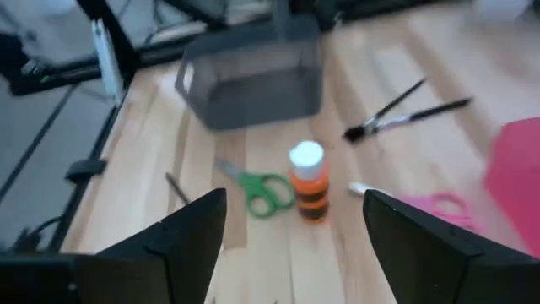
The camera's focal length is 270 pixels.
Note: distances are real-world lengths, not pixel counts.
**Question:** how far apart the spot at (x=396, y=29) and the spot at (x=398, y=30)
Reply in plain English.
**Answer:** Close to 0.5 cm.

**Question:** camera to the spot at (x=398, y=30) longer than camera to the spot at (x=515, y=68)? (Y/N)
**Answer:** Y

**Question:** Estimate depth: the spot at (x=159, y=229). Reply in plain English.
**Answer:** Close to 7.0 cm.

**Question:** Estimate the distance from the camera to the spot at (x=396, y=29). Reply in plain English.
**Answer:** The camera is 48.3 cm from the spot at (x=396, y=29).

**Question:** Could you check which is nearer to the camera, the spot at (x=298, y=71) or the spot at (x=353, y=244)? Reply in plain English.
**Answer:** The spot at (x=353, y=244) is the nearer one.

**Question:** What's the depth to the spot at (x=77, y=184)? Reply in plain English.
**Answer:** 39.3 cm from the camera.

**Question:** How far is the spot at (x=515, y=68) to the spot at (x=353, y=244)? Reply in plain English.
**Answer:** 34.1 cm

